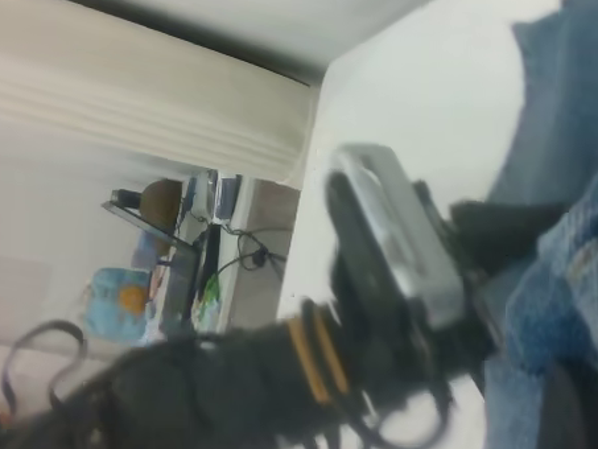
Query: Estimate depth: the spot at pixel 321,276. Answer in cm. Answer in JSON.
Result: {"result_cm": 84}
Query: Tell me the distance from the viewpoint to the spot at pixel 211,127. Answer in cm. Answer in JSON.
Result: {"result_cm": 97}
Query: Could you check which is nearer to the camera, the spot at pixel 89,291 or the spot at pixel 93,54? Answer in JSON.
Result: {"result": "spot at pixel 93,54"}
Query: How distant is the spot at pixel 306,296 from the spot at pixel 89,291, in cm? Answer in JSON.
Result: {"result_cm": 151}
Query: What's the depth of the spot at pixel 116,235 in this frame, in cm? Answer in JSON.
Result: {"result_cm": 239}
